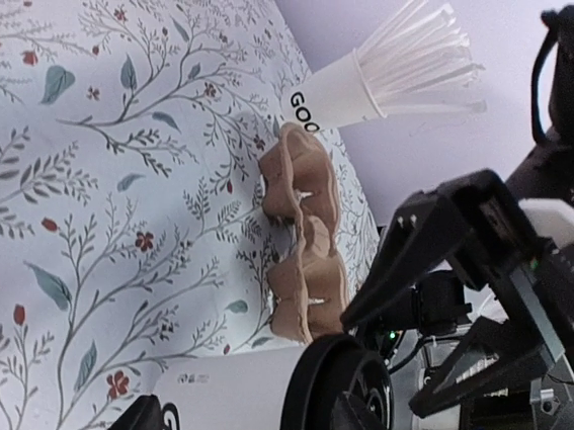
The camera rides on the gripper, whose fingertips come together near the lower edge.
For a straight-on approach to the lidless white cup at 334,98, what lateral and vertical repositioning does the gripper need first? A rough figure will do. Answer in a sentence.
I'd say 9 centimeters to the right and 7 centimeters up.
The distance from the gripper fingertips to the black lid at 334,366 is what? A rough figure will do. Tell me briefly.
approx 5 centimeters
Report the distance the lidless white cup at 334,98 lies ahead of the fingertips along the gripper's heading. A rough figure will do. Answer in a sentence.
It's 32 centimeters.
